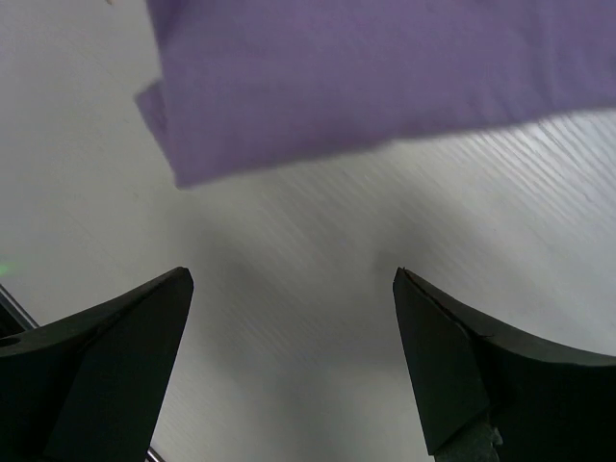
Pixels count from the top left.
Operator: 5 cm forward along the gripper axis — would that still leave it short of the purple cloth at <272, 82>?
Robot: yes
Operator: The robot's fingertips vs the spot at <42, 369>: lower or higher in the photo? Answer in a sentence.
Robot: The robot's fingertips are higher in the photo.
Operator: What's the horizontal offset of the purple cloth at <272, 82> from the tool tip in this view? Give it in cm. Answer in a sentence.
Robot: Laterally, the purple cloth at <272, 82> lies away from the gripper tips by 1 cm to the left.
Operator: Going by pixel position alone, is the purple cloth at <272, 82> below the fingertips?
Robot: No.
